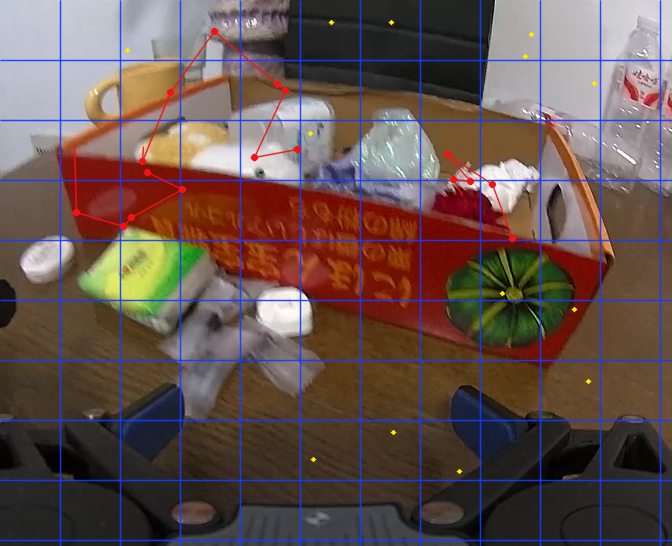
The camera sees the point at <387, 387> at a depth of nineteen centimetres.
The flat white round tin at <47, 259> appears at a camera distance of twenty-three centimetres.
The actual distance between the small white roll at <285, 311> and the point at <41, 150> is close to one hundred twenty-seven centimetres.
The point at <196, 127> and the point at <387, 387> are twenty-four centimetres apart.
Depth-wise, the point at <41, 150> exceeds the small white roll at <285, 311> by eighty-two centimetres.
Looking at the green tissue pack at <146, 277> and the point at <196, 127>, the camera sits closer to the green tissue pack at <146, 277>.
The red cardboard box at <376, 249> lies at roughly nineteen centimetres from the camera.
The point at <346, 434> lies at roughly seventeen centimetres from the camera.
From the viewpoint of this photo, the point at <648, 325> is twenty-three centimetres away.
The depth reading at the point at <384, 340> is twenty-one centimetres.
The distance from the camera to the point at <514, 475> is six centimetres.
